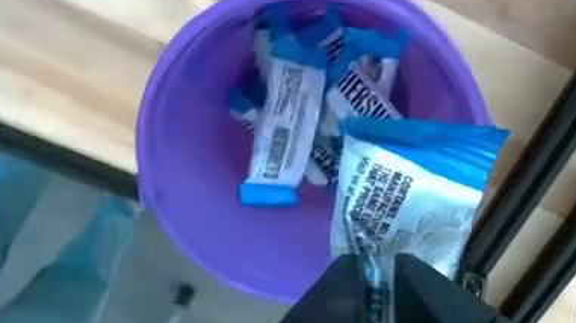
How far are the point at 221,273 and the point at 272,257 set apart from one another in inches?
1.20

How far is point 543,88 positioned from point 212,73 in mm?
203

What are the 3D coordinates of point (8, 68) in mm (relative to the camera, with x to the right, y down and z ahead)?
(-178, -59, 336)

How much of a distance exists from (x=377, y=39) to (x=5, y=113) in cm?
25.5

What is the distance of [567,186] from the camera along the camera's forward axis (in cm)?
31.6

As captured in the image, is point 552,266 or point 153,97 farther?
point 552,266

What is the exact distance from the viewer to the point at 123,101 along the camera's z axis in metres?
0.34

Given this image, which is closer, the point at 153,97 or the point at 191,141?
the point at 153,97

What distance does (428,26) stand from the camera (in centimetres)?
18.5

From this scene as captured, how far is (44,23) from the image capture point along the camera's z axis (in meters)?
0.32

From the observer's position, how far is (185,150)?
0.25 m

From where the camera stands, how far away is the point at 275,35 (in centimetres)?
27.1

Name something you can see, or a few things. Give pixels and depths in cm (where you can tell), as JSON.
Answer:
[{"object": "blue-and-white candy", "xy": [410, 198]}, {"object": "purple cup", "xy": [183, 221], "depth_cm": 23.6}]

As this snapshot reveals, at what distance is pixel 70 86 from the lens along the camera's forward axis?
1.102 ft

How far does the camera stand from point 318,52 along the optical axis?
0.27 m

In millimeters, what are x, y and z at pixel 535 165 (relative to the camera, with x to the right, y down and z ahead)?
(159, 2, 301)

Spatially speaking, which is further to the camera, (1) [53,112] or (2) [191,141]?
(1) [53,112]

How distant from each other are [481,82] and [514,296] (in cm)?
16.6
